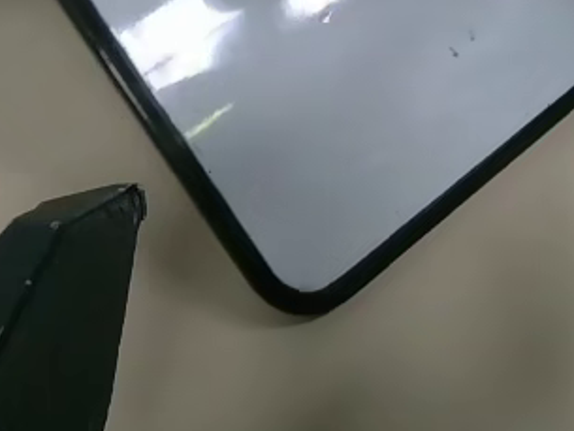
**The spot at column 8, row 392 — depth?**
7 cm

**Q: distance between the spot at column 413, row 383 and the spot at column 467, row 377?**
1 cm

**If I'm looking through this camera, how far away is the spot at column 467, row 377?**
14 cm

**How far away from the viewer does the spot at column 450, row 179 sit?**
16 cm

**Camera-to-spot at column 334, row 8 range?**
16 cm

**Length of the straight line joining the spot at column 450, row 179 and the spot at column 334, row 8?**
5 cm

